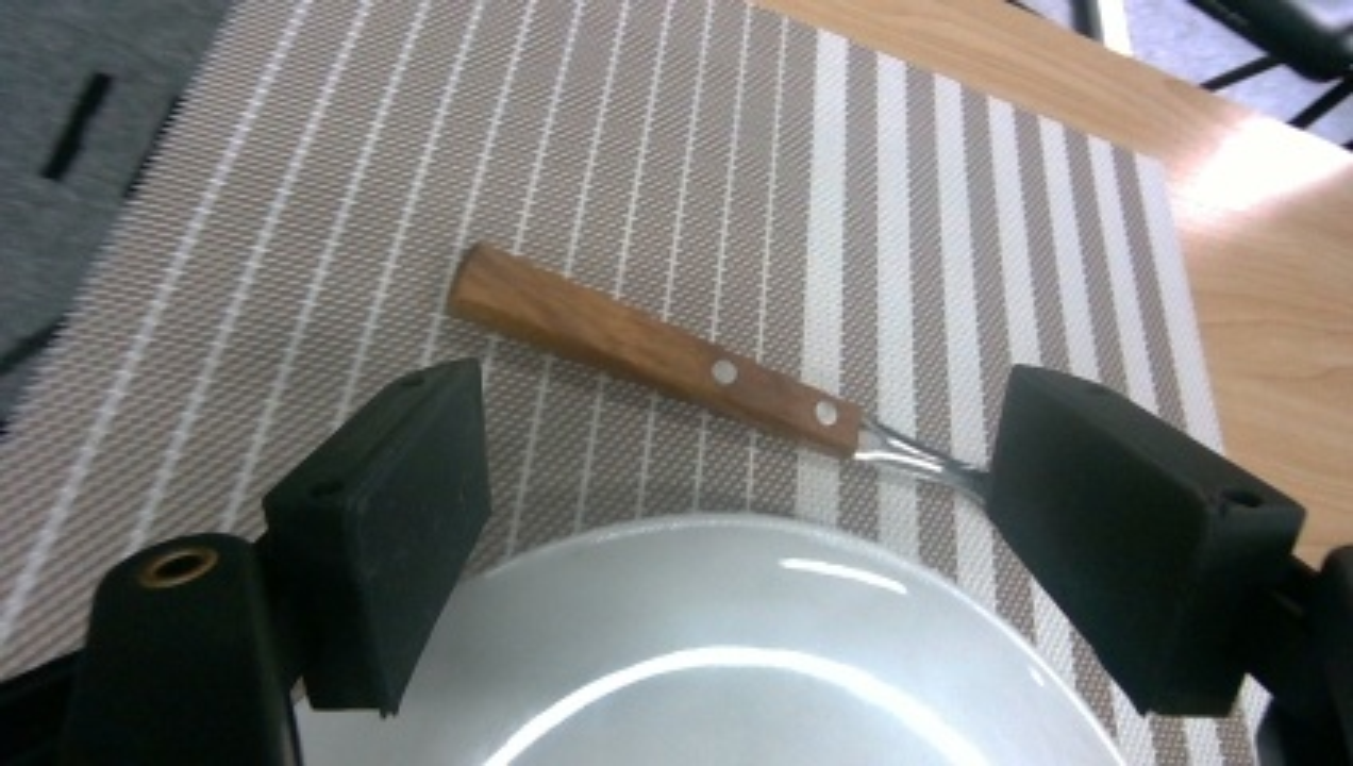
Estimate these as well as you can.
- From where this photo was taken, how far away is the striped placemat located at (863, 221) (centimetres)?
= 20.4
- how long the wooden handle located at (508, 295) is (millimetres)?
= 98
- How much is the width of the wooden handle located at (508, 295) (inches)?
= 0.5
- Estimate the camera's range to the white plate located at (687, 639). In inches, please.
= 5.4
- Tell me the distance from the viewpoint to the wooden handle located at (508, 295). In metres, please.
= 0.147
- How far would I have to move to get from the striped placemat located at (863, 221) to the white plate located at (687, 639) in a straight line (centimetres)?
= 13.0
